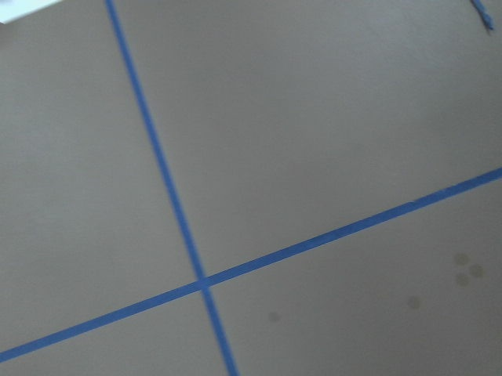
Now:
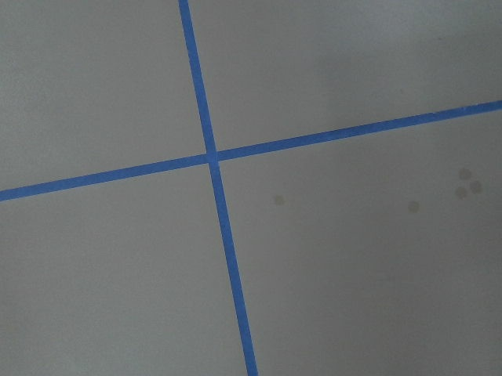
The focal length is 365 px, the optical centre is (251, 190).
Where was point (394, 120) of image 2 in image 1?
[375, 216]
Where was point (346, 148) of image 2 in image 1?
[332, 252]
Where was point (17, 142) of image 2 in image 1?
[28, 298]
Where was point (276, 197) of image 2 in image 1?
[271, 314]
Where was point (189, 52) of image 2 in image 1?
[170, 187]
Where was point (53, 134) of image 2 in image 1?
[59, 285]
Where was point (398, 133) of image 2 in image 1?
[382, 228]
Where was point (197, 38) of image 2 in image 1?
[175, 174]
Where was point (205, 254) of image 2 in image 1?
out of view
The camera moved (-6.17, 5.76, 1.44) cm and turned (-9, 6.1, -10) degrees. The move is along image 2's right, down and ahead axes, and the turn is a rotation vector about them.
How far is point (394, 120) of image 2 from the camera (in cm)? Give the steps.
Same point in image 1: (375, 216)
Lens distortion: small
With the camera's turn undone = (375, 216) rotated by (9, -6.1, 10) degrees = (332, 176)
Disparity in x = 332 - 394 = -62 px
Pixels from centre = 332 - 251 = 81 px
Depth = (focal length * move right - pixels from centre * move ahead) / disparity = (365 * (-6.17) - 81 * 1.44) / (-62) = (-2252.05 - 116.64) / (-62) = -2368.69 / (-62) = 38.2 cm
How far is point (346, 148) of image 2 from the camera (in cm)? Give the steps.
Same point in image 1: (332, 252)
Lens distortion: small
With the camera's turn undone = (332, 252) rotated by (9, -6.1, 10) degrees = (285, 203)
Disparity in x = 285 - 346 = -61 px
Pixels from centre = 285 - 251 = 34 px
Depth = (focal length * move right - pixels from centre * move ahead) / disparity = (365 * (-6.17) - 34 * 1.44) / (-61) = (-2252.05 - 48.96) / (-61) = -2301.01 / (-61) = 37.7 cm
